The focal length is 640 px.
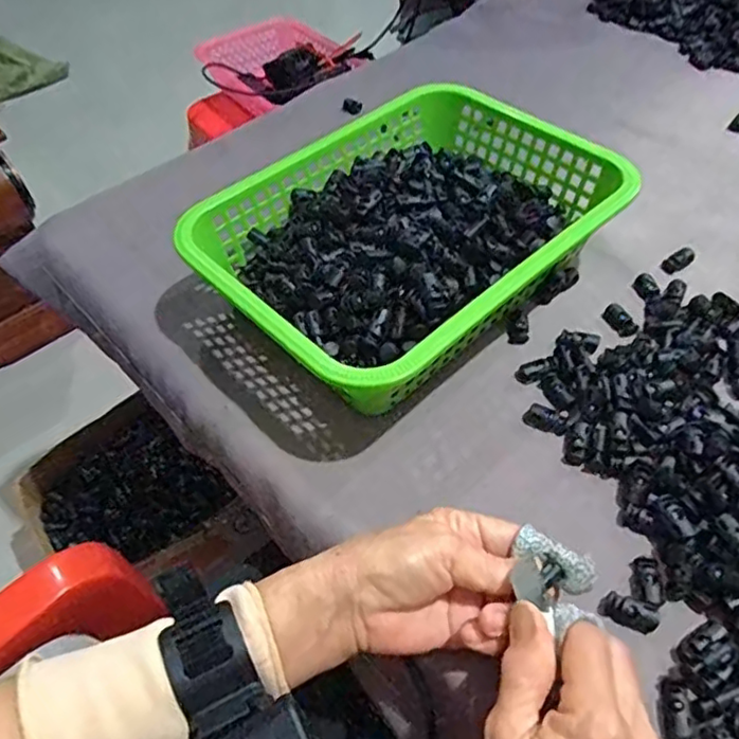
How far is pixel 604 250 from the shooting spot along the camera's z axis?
524 mm

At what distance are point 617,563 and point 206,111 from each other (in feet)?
3.502

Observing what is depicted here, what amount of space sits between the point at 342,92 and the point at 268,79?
0.549 m

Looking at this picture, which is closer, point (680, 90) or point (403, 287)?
point (403, 287)

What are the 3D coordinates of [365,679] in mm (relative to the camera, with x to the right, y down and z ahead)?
(-2, 186, 383)

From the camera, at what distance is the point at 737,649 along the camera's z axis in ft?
1.067

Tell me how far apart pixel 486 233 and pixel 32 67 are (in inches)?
72.37

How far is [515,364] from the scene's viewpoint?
463 millimetres

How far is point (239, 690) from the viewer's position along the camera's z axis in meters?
0.293

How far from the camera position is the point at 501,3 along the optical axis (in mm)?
829

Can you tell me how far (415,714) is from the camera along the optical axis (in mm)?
374

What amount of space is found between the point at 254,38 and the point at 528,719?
3.985ft

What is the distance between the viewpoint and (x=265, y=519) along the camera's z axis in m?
0.420

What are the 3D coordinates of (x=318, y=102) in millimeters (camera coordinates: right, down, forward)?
(-56, -289, 689)

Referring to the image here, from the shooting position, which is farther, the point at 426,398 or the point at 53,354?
the point at 53,354

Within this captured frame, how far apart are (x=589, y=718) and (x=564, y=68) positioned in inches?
26.94

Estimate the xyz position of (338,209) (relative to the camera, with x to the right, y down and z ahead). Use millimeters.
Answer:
(-24, -122, 484)

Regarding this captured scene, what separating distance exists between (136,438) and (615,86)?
72.5cm

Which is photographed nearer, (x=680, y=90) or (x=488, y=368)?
(x=488, y=368)

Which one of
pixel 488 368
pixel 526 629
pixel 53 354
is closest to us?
pixel 526 629

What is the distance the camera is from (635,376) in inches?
16.84

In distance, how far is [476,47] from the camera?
0.739 m

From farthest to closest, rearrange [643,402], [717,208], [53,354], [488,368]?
[53,354] > [717,208] > [488,368] > [643,402]
